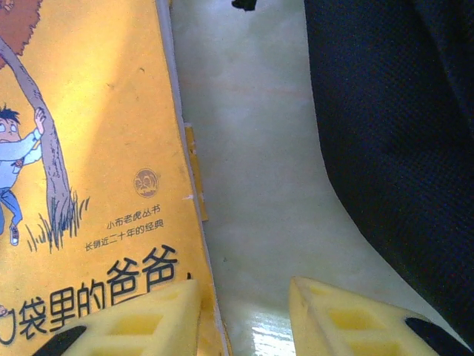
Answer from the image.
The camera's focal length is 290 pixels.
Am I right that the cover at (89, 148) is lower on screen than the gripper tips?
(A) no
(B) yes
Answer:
A
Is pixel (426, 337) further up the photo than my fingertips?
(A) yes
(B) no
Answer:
B
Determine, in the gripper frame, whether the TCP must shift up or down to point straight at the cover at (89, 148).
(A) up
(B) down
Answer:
A
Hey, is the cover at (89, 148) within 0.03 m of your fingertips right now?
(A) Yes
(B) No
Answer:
B
